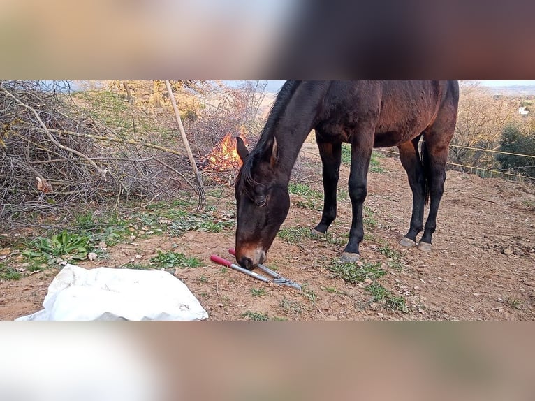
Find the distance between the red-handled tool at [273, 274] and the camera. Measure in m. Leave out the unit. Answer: 2.34
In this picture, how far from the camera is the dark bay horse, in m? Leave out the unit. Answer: 2.58
